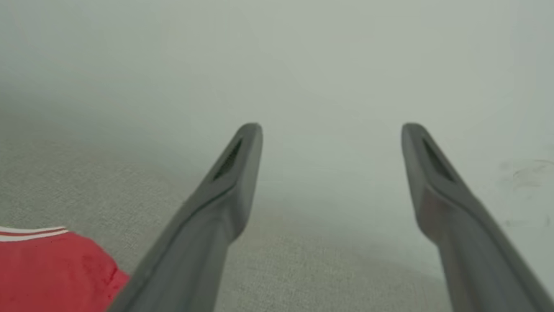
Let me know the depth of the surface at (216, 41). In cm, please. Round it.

53 centimetres

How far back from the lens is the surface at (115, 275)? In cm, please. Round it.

31 centimetres

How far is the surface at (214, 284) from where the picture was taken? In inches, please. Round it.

3 inches

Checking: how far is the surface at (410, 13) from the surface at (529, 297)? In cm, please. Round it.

46 centimetres

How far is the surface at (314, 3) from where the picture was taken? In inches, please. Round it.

18 inches

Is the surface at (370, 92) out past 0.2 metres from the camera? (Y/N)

Y

